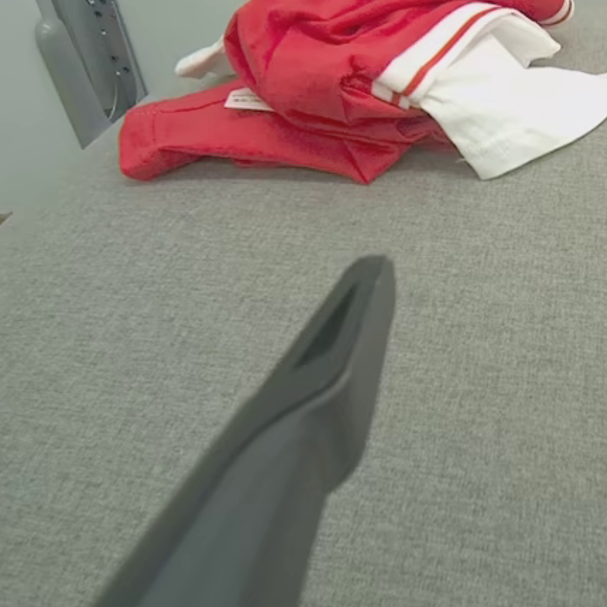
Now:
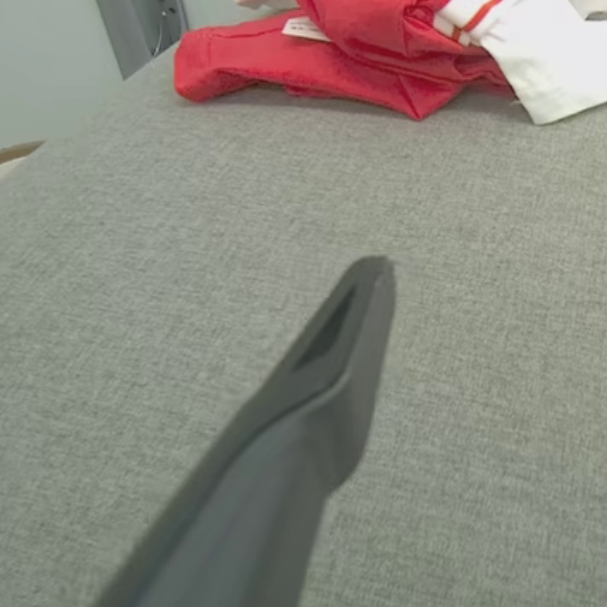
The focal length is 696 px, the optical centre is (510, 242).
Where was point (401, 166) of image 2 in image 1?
[349, 233]
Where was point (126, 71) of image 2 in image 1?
[82, 138]
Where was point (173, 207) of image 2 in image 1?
[122, 293]
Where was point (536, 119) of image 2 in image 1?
[482, 175]
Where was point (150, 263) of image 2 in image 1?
[101, 355]
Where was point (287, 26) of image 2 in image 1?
[230, 98]
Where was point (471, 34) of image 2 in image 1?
[411, 98]
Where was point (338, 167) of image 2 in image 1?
[287, 239]
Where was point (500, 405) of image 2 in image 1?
[456, 475]
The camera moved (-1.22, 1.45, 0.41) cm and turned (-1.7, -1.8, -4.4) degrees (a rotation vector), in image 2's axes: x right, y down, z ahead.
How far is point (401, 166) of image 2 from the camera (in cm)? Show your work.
Match in image 1: (349, 233)
Lens distortion: small
Without the rotation = (349, 233) rotated by (1.7, 1.8, 4.4) degrees = (374, 201)
Shift in y = 201 - 166 = 35 px
Pixels from centre = 201 - 242 = -41 px
Depth = (focal length * move down - pixels from centre * move ahead) / shift = (696 * 1.45 - (-41) * 0.41) / 35 = (1009.2 - (-16.81)) / 35 = 1026.01 / 35 = 29.3 cm
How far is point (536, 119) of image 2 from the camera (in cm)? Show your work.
Match in image 1: (482, 175)
Lens distortion: small
Without the rotation = (482, 175) rotated by (1.7, 1.8, 4.4) degrees = (510, 153)
Shift in y = 153 - 119 = 34 px
Pixels from centre = 153 - 242 = -89 px
Depth = (focal length * move down - pixels from centre * move ahead) / shift = (696 * 1.45 - (-89) * 0.41) / 34 = (1009.2 - (-36.49)) / 34 = 1045.69 / 34 = 30.8 cm
